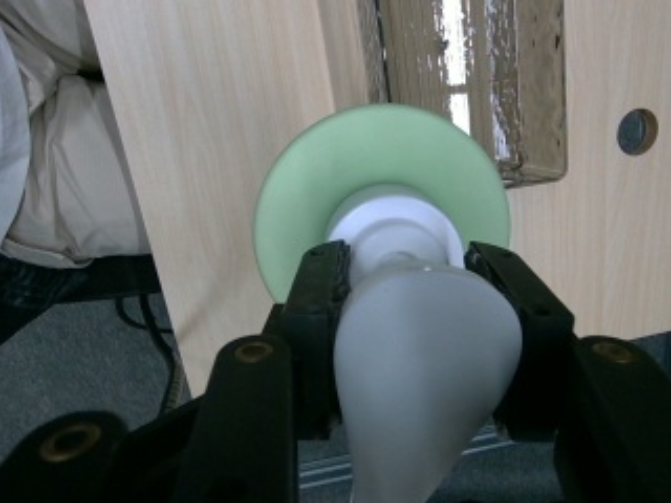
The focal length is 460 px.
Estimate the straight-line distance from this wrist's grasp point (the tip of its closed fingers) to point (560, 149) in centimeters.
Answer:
34.2

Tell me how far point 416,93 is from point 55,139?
34.8cm

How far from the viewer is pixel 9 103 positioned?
40.0 centimetres

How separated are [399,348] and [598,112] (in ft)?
1.612

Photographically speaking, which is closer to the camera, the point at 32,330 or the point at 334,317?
the point at 334,317

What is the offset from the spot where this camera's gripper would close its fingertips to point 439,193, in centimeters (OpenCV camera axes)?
(2.2, -3.0, 5.8)

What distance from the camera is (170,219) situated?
1.450 feet

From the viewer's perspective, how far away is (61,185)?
18.00 inches

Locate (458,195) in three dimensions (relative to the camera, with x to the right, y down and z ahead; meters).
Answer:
(0.047, -0.021, 0.169)

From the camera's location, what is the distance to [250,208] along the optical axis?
0.446 m

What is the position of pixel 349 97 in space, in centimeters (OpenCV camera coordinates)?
(1.3, -14.4, 42.7)

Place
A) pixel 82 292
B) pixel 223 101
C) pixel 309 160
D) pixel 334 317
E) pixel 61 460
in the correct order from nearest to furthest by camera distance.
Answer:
pixel 61 460 < pixel 334 317 < pixel 309 160 < pixel 223 101 < pixel 82 292

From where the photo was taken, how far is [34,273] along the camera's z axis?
492 mm

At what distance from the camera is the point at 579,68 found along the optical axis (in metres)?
0.441

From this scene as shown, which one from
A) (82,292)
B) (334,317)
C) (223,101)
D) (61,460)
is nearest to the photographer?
(61,460)

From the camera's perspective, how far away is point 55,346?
3.701ft

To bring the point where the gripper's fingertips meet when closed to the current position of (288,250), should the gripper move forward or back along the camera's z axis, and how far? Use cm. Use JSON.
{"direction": "forward", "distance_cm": 6.4}

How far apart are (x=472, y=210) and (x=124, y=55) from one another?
0.360m

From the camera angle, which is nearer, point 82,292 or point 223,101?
point 223,101

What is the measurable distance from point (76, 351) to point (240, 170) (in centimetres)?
93.6

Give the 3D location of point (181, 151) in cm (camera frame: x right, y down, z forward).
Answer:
(-14.0, -9.1, 42.6)

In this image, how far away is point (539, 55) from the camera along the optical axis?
395mm

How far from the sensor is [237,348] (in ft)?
0.247

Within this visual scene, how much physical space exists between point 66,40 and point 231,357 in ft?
1.617

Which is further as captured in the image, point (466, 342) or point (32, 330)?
point (32, 330)

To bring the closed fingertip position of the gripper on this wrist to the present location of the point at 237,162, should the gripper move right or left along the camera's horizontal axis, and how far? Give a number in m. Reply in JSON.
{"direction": "left", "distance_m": 0.107}

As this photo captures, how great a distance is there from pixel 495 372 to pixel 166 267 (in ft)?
1.392
